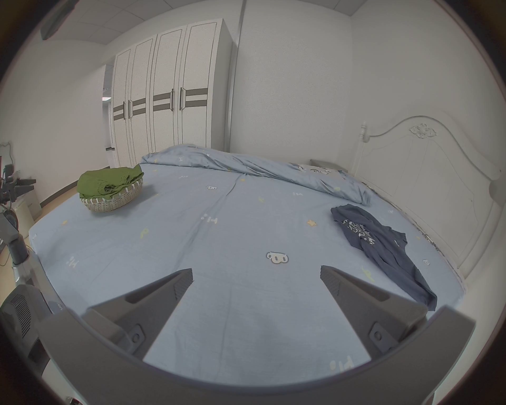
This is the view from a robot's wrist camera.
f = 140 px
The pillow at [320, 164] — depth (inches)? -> About 56.7 inches
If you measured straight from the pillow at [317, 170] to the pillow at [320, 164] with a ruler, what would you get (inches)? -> About 18.2 inches
